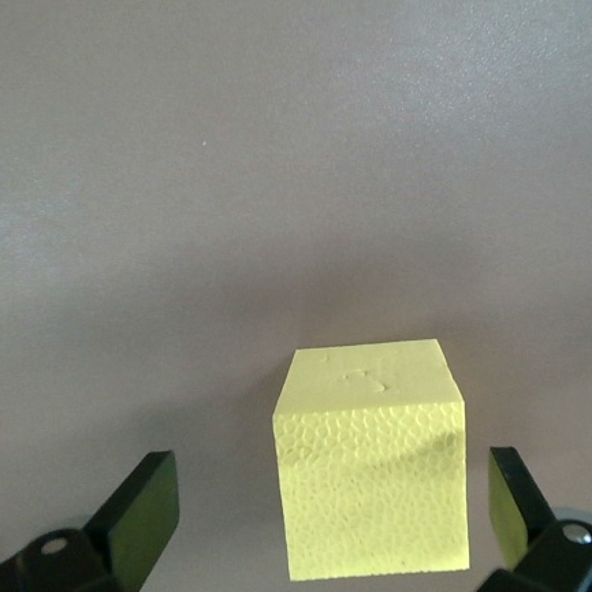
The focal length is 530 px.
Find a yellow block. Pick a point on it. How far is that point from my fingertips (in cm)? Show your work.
Where the fingertips would meet: pixel (333, 458), depth ≈ 16.4 cm
Yellow block: pixel (369, 417), depth ≈ 16.1 cm
Forward = object depth - fingertip depth = 16.1 - 16.4 = -0.3 cm
Right of the fingertips ≈ 1.1 cm
Down from the fingertips ≈ -1.4 cm
Straight-line distance = √(forward² + right² + down²) = √((-0.3)² + 1.1² + (-1.4)²) = 1.8 cm
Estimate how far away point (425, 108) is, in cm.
20.6
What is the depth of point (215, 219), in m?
0.213
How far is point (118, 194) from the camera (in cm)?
21.1
